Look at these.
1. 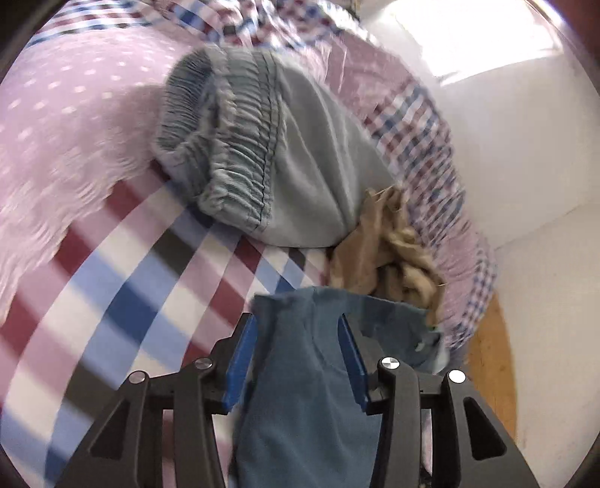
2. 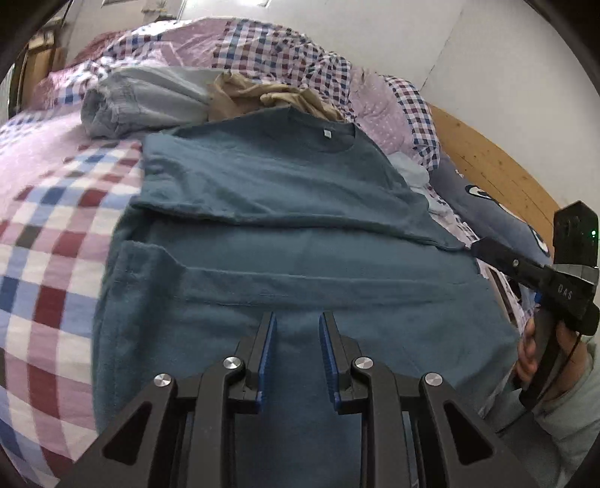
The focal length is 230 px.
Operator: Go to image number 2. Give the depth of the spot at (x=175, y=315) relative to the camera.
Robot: 10.7 centimeters
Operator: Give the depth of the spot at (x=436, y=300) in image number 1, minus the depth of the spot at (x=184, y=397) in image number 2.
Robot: 25.1 centimeters
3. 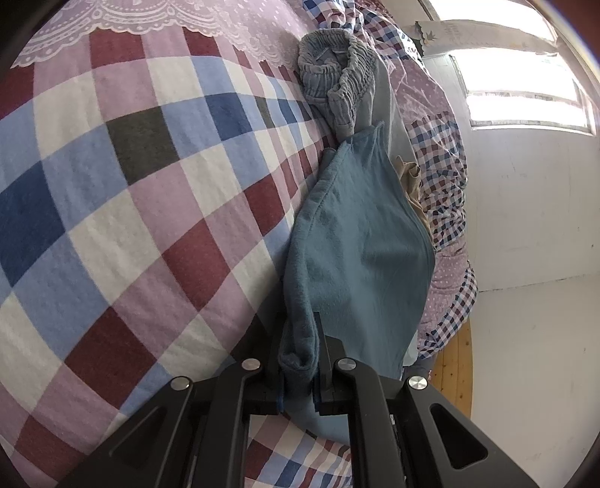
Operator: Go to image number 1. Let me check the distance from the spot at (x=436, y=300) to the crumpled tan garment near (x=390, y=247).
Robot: 12.9 centimeters
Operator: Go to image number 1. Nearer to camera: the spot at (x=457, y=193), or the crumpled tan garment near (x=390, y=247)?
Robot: the crumpled tan garment near (x=390, y=247)
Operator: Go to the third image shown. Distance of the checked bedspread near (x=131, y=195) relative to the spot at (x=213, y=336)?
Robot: 5.9 centimeters
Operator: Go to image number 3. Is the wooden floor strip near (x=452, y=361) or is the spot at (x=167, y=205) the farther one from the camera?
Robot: the wooden floor strip near (x=452, y=361)
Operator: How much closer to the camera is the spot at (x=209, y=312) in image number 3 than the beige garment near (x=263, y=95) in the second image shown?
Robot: 24.9 centimeters
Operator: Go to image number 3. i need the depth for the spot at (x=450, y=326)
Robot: 77.3 centimeters
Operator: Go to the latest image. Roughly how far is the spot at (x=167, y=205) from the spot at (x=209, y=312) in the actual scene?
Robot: 4.2 centimeters
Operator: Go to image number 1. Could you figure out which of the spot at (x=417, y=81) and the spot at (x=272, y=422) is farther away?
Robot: the spot at (x=417, y=81)
